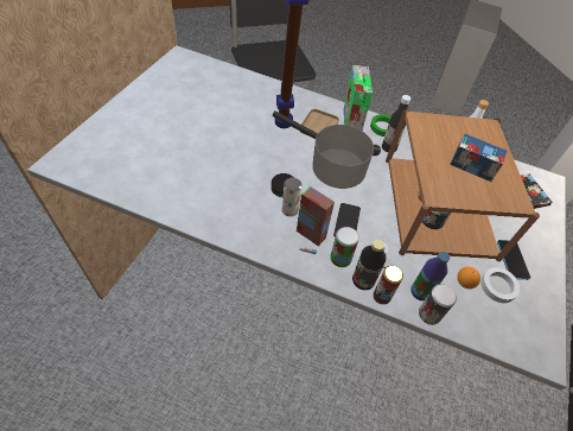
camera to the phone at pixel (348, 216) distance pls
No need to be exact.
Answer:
about 1.4 m
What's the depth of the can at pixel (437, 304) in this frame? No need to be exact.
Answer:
about 1.1 m
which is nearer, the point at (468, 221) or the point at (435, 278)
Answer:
the point at (435, 278)
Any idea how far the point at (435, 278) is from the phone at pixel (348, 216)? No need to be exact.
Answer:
about 0.4 m
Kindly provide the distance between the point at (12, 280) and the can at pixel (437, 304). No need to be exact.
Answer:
about 2.0 m
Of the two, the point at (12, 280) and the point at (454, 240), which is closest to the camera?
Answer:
the point at (454, 240)
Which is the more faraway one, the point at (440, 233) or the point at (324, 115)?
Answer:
the point at (324, 115)
